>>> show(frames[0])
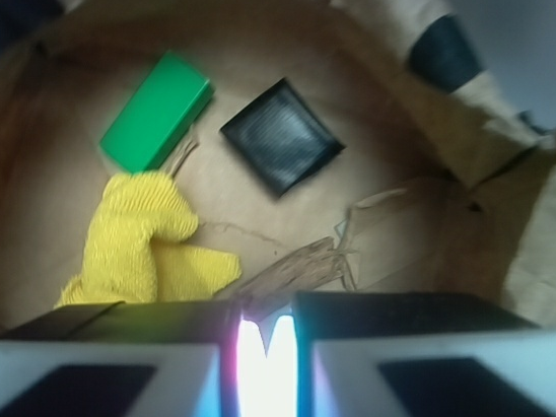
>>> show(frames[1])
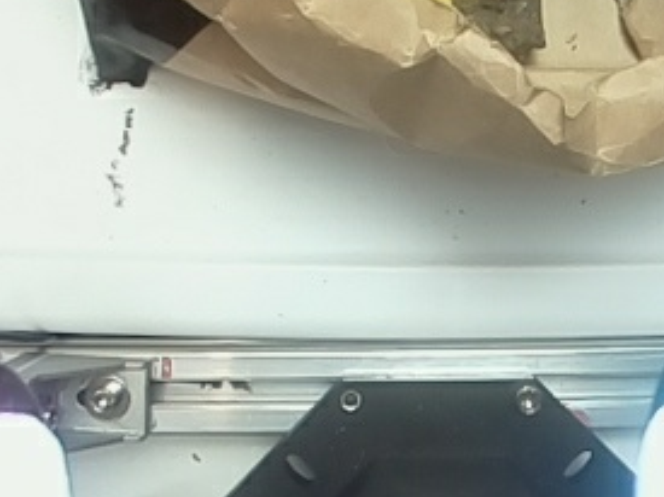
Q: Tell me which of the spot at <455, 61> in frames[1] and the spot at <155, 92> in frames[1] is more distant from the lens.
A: The spot at <155, 92> in frames[1]
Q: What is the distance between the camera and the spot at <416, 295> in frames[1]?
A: 29.2 centimetres
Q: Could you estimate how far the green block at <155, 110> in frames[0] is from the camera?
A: 16.4 centimetres
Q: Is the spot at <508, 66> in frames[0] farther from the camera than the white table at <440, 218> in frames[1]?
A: No
